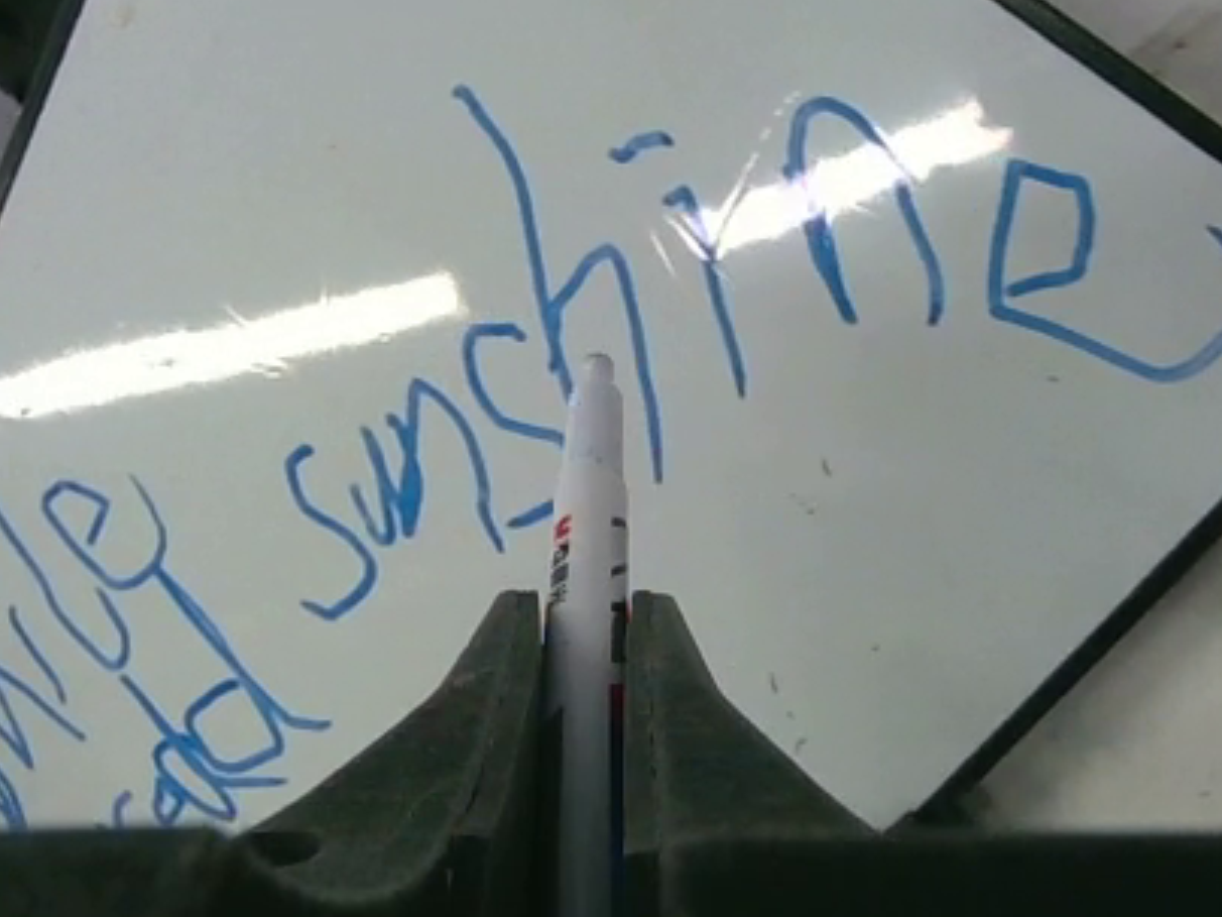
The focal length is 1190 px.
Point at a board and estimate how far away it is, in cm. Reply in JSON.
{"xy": [473, 77], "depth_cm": 27.5}
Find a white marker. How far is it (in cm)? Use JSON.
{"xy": [588, 516], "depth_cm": 15.2}
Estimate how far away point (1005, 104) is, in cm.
24.2
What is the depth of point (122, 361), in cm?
32.6
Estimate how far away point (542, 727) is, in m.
0.100
